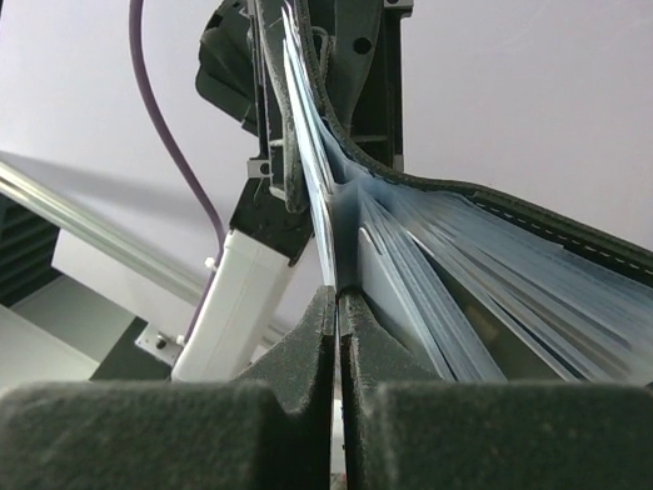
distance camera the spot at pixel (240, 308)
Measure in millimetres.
388
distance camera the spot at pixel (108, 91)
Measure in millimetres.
695
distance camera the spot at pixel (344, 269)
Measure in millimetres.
142
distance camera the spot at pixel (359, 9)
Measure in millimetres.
209
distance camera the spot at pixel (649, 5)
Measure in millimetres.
504
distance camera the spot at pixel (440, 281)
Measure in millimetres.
121
